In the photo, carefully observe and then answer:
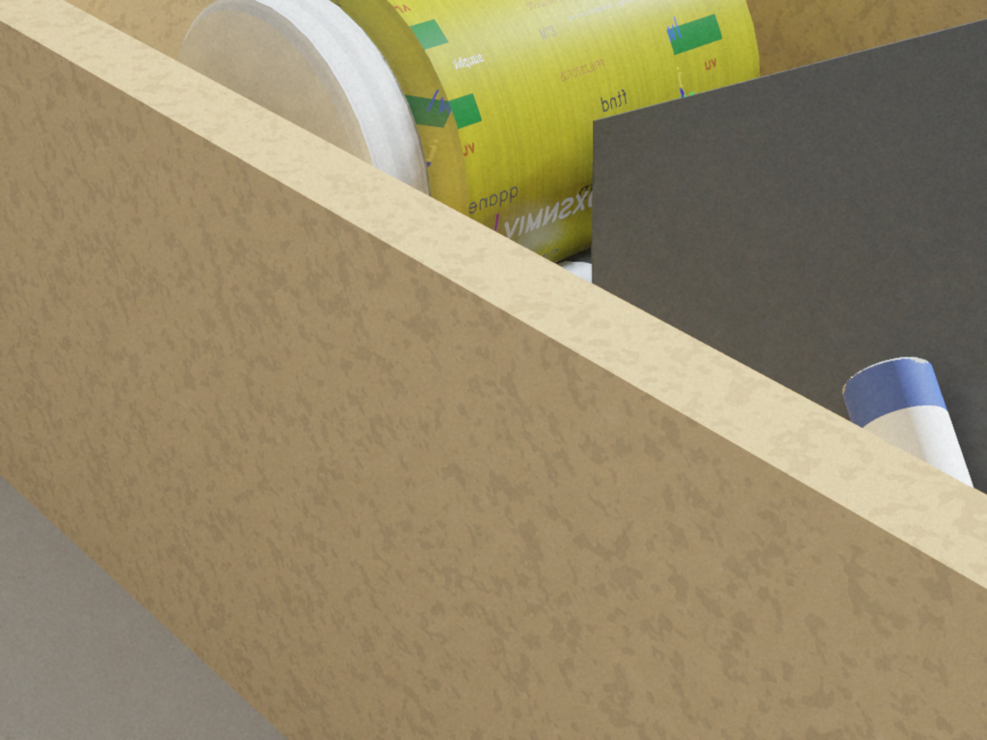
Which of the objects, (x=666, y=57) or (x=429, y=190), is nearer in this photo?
(x=429, y=190)

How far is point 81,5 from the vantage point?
0.379m

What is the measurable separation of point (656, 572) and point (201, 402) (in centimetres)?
11.1

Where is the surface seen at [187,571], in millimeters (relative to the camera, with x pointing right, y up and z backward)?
(-59, -39, -331)

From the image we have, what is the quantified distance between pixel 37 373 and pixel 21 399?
1.5 centimetres

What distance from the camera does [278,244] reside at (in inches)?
10.25

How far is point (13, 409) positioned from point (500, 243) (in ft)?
0.562

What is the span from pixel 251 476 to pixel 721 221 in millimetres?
94

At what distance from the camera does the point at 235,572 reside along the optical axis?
0.314 m

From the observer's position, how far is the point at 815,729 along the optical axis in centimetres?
20.5

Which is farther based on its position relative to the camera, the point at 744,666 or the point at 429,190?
the point at 429,190

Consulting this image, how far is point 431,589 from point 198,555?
0.078 metres

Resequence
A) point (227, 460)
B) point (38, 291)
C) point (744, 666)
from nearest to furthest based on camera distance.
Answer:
point (744, 666) < point (227, 460) < point (38, 291)

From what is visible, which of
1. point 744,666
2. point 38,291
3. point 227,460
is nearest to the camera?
point 744,666

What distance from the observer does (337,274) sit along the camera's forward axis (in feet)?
0.822

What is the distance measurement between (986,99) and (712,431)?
119 mm

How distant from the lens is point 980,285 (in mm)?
274

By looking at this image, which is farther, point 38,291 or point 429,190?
point 38,291

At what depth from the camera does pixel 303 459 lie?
27.9cm

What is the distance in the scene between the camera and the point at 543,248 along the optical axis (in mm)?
341

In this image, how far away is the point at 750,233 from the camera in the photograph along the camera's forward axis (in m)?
0.299

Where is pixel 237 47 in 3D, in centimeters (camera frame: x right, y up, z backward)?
(-4.8, 6.0, -31.9)

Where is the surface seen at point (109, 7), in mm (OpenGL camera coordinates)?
(-87, 82, -384)
